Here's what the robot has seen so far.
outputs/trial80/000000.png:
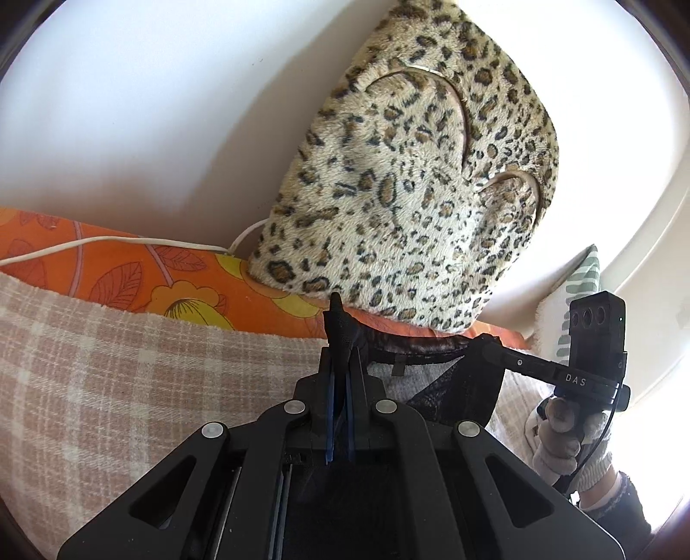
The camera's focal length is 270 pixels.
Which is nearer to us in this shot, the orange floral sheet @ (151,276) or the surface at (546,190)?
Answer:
orange floral sheet @ (151,276)
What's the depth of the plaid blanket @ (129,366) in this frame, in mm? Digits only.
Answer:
126
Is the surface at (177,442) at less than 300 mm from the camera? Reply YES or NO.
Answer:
YES
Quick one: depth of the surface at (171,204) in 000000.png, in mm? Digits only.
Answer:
261
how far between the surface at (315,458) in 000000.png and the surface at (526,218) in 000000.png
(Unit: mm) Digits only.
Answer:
392
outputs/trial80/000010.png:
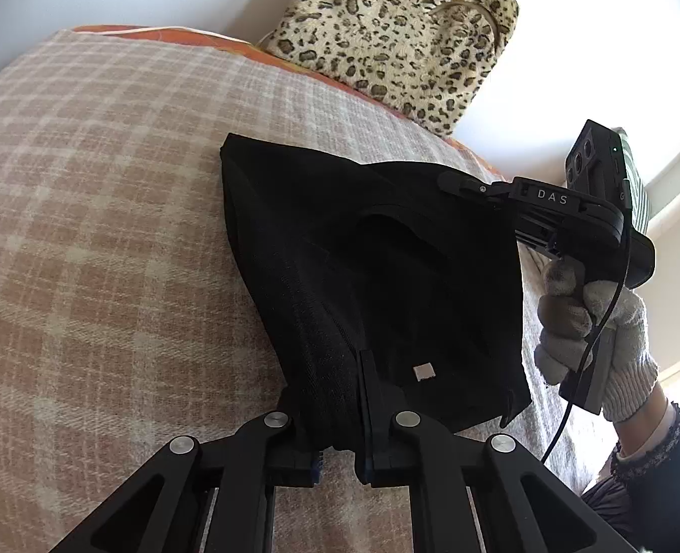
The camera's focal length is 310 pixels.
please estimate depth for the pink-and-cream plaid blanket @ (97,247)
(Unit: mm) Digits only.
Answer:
125
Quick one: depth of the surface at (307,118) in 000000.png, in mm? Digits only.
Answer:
233
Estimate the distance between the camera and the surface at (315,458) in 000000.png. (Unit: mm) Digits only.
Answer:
64
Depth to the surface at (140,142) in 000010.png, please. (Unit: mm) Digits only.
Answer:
173
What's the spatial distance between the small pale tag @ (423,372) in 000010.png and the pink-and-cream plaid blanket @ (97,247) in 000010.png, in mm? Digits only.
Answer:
197
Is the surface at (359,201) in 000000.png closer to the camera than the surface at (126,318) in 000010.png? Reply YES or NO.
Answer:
NO
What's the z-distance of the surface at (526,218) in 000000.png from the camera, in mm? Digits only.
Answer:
303
